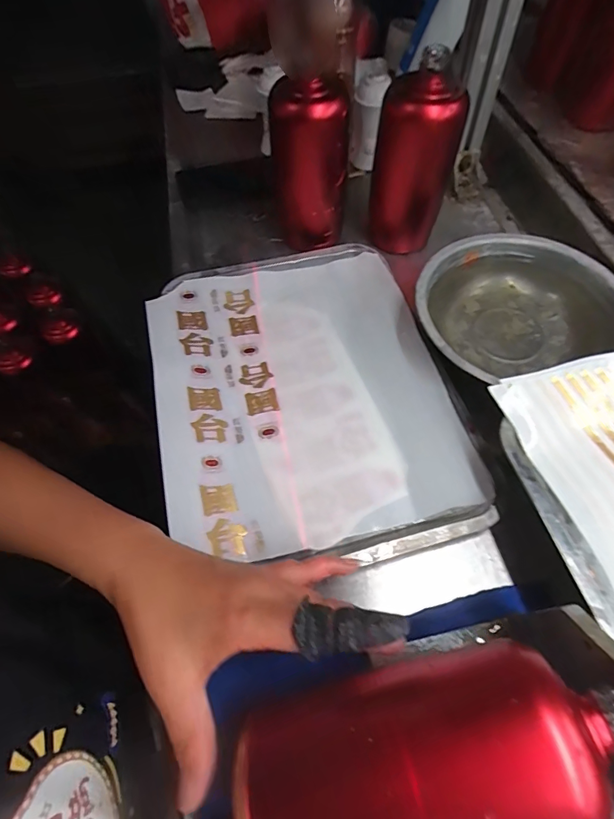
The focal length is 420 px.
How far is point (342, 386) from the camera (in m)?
0.38
